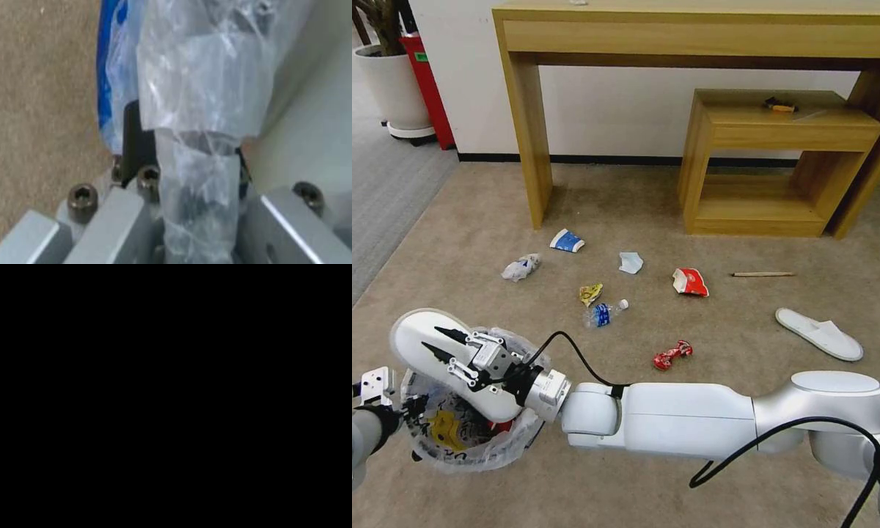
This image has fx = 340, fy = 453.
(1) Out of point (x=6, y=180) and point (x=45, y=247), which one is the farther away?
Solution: point (x=6, y=180)
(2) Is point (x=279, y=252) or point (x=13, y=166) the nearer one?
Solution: point (x=279, y=252)
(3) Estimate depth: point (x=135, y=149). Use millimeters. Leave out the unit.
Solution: 125
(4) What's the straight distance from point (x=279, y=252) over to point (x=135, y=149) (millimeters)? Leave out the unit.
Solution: 57
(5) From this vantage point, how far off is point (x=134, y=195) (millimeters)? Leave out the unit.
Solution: 92
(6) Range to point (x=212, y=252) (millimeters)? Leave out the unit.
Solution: 97
